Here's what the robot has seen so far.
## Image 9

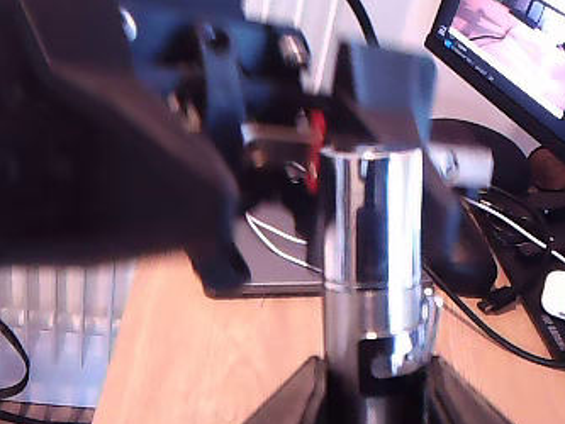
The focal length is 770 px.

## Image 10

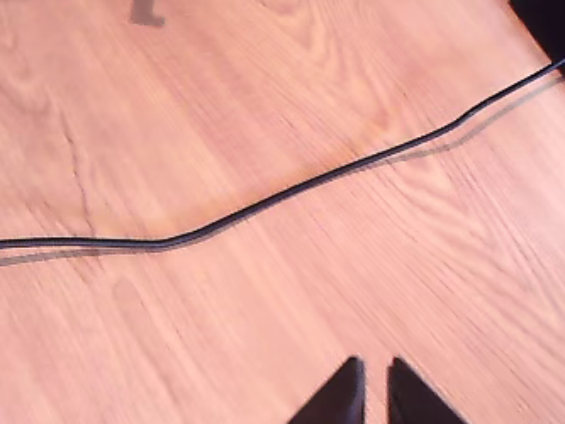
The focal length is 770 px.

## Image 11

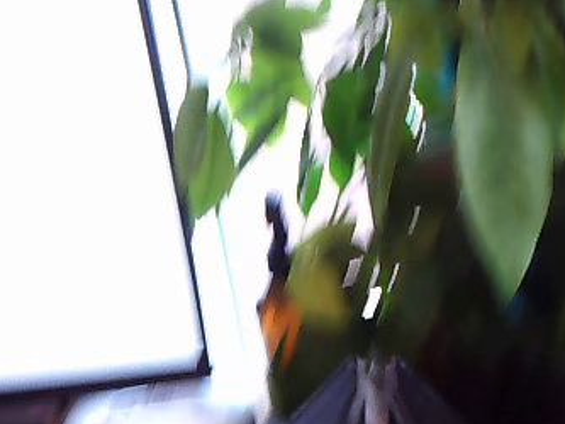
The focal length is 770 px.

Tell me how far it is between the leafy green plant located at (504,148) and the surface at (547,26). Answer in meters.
roughly 0.062 meters
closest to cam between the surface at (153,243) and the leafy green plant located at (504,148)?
the leafy green plant located at (504,148)
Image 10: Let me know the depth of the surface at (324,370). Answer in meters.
roughly 0.382 meters
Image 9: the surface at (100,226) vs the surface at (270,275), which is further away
the surface at (270,275)
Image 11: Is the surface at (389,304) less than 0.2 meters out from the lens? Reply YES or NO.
NO
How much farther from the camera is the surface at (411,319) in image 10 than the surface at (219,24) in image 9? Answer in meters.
0.189 meters
